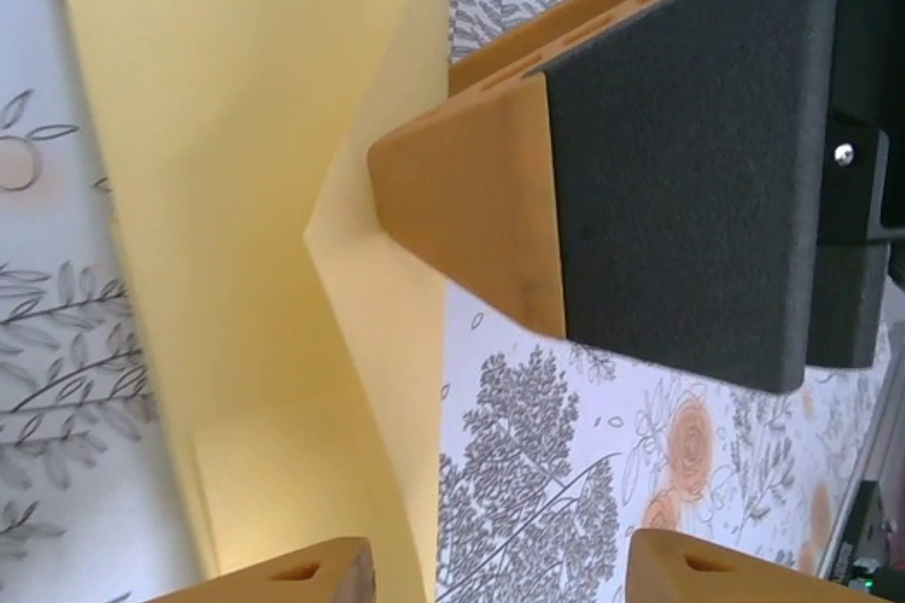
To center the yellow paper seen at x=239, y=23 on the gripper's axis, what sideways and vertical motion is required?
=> 2.0 inches left; 2.6 inches up
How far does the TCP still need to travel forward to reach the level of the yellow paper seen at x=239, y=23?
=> 2.8 inches
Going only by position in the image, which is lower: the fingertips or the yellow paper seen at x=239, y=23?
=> the fingertips
